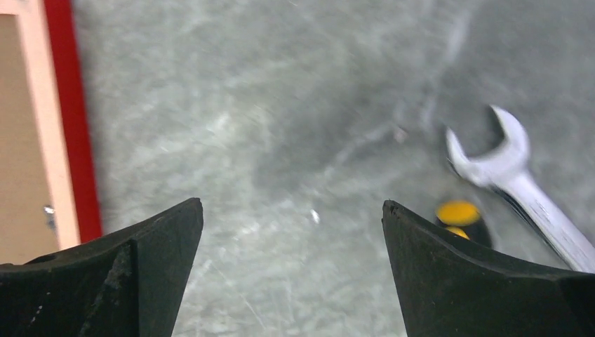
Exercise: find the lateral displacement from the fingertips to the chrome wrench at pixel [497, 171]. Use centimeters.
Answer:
Estimate: 11.5 cm right.
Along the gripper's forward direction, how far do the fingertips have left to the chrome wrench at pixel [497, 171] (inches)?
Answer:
Around 1.1 in to go.
